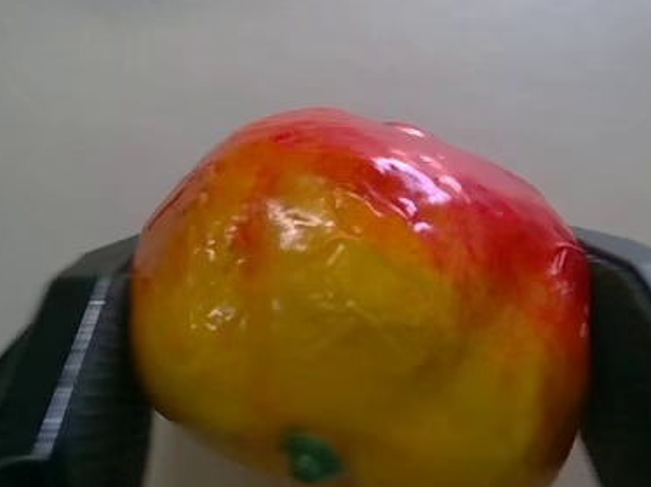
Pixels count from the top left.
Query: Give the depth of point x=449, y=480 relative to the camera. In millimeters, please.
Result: Close to 71 millimeters.
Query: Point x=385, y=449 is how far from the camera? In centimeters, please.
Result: That's 7 centimeters.
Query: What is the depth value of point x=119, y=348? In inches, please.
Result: The camera is 3 inches from point x=119, y=348.
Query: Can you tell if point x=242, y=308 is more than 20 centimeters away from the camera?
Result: No
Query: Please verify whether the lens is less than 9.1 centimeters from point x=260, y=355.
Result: Yes
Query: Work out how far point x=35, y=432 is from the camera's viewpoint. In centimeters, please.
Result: Depth: 6 centimeters.
